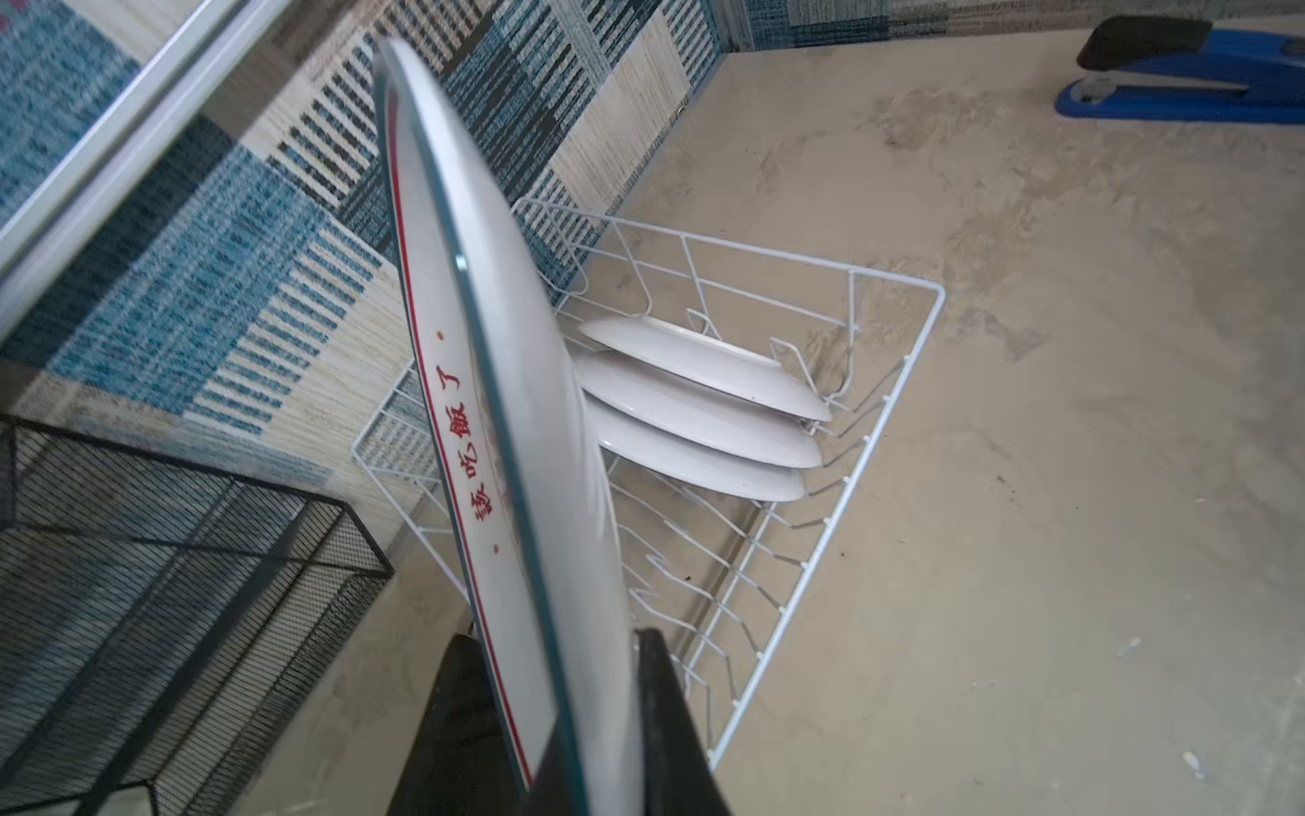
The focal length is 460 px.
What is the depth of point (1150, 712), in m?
0.246
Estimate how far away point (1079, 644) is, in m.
0.268
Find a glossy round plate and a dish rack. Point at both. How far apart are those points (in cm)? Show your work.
Glossy round plate: at (695, 412), depth ≈ 26.0 cm
Dish rack: at (718, 556), depth ≈ 35.1 cm
Gap across the image ≈ 11.2 cm
Depth gap = 35.1 − 26.0 = 9.1 cm
Straight-line distance = √(gap across the image² + depth gap²) = √(11.2² + 9.1²) = 14.4 cm
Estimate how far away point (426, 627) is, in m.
0.498
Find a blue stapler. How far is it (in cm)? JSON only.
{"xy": [1149, 41], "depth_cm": 34.0}
